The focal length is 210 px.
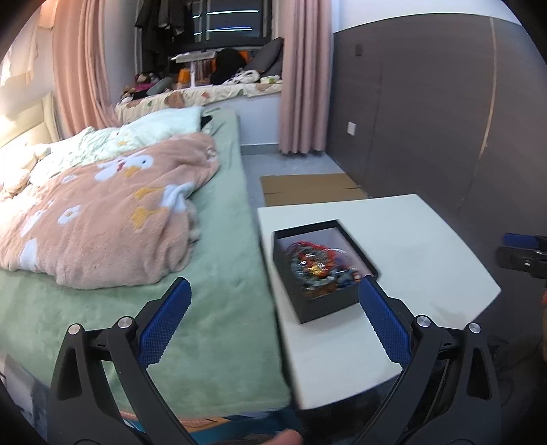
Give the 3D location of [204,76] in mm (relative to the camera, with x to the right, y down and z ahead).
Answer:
(-772, -1593, 1865)

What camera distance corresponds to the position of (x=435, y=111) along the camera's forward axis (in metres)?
0.63

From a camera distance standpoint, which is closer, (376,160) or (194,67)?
(376,160)

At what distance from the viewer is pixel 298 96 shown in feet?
4.78

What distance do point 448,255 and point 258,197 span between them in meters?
1.10

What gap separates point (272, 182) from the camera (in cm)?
144.2

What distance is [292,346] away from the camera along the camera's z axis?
213mm

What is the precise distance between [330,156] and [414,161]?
41.27 inches

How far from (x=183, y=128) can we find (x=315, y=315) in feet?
2.65

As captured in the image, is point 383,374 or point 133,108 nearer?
point 383,374

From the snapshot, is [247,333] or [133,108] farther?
[133,108]

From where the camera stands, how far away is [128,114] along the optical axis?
135.3cm

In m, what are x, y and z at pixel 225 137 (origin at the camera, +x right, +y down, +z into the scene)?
(-0.212, -0.359, 0.859)

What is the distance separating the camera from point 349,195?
1.33 meters

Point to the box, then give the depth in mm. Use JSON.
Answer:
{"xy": [328, 305], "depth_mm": 225}

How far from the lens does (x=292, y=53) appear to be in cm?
121.3

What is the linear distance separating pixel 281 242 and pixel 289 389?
19.8 centimetres

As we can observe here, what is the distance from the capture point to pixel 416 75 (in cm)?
65.4
